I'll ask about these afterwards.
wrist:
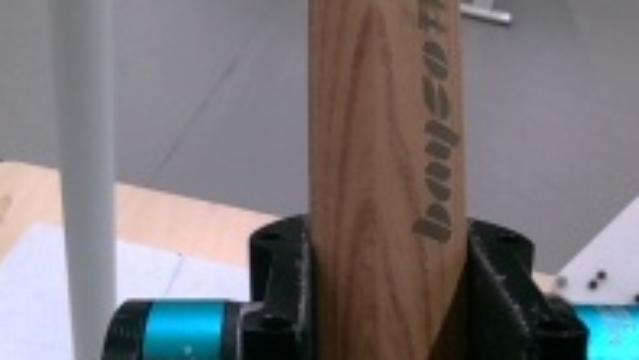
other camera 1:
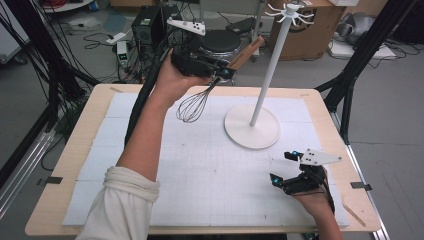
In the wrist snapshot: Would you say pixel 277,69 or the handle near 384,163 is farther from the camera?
Pixel 277,69.

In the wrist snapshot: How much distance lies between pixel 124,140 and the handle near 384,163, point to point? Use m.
1.82 meters.

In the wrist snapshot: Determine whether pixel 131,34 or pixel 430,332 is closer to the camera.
Pixel 430,332.

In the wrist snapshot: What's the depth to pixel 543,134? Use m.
2.27 meters.

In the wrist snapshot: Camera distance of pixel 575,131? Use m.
2.32 meters.

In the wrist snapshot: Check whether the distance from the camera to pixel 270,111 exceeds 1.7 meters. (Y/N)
Y.

